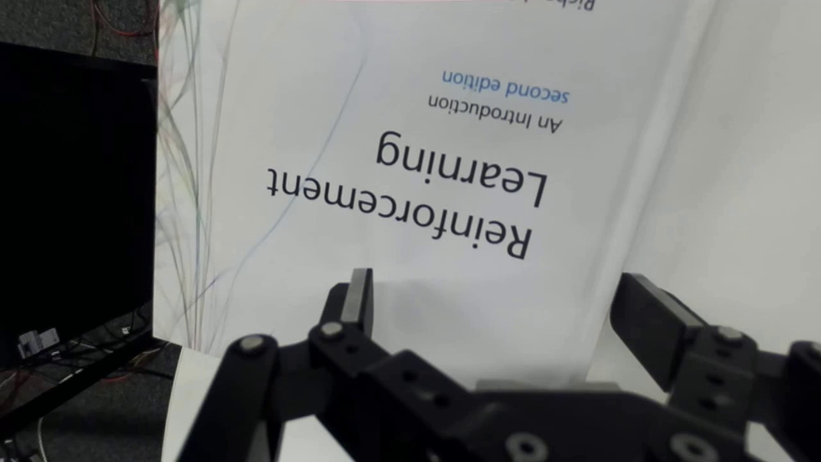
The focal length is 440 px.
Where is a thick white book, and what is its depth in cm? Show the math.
Location: (420, 140)
Opposite edges: (156, 193), (647, 193)
Size in pixels = 647 − 156 = 491 px
Actual size ≈ 19.8 cm
Distance = focal length × actual size / size in pixels = 440 × 19.8 / 491 = 17.7 cm
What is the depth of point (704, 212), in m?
0.139
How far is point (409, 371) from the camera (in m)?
0.093
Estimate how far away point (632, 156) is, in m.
0.143
